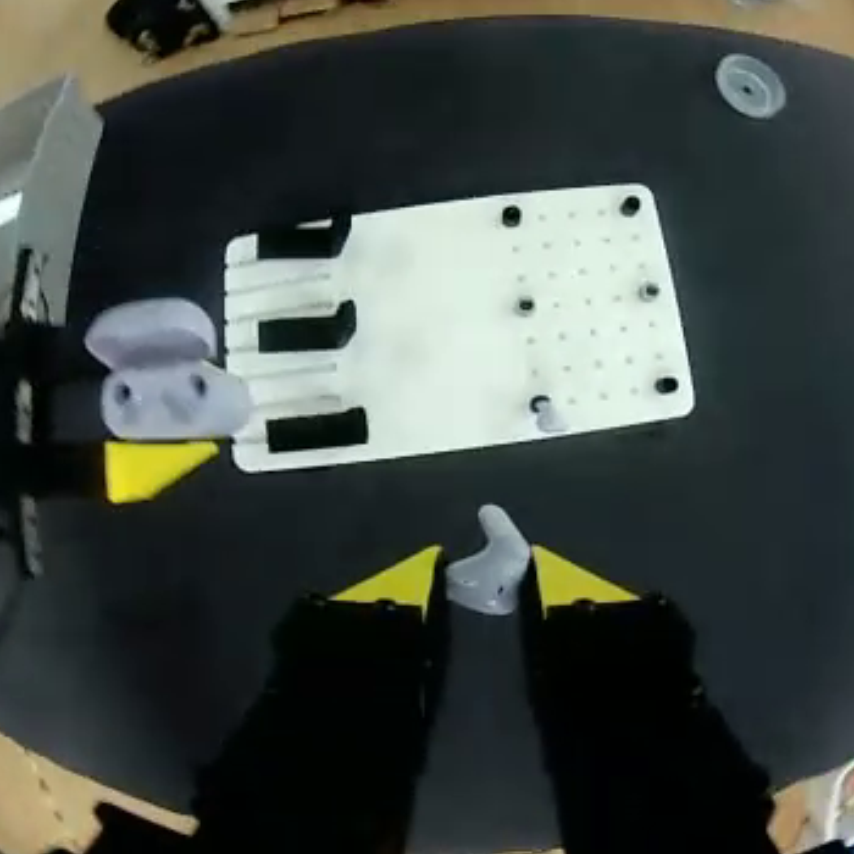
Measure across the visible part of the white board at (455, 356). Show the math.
Physical size ≈ 15.8 cm
Edges: (436, 206), (467, 451)
Size in the image = √((467 - 436)² + (451 - 206)²) = 247 px
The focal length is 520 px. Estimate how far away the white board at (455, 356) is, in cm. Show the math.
Depth = focal length · physical size / size in the image = 520 · 15.8 / 247 = 33.3 cm
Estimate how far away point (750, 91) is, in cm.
35.3
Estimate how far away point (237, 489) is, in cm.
30.3
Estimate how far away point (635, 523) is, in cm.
30.8
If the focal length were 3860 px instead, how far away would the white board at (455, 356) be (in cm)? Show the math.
Depth = focal length · physical size / size in the image = 3860 · 15.8 / 247 = 246.9 cm
